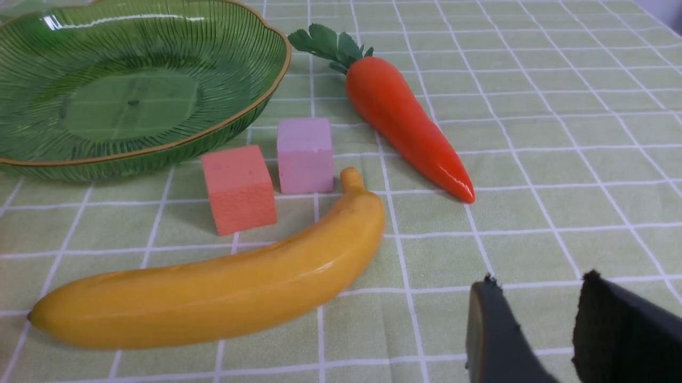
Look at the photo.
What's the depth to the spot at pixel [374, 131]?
roughly 368 millimetres

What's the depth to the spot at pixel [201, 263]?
roughly 242 millimetres

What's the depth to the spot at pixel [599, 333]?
roughly 102 millimetres

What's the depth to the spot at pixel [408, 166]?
roughly 337 millimetres

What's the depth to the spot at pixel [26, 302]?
roughly 252 millimetres

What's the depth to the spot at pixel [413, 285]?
roughly 263 millimetres

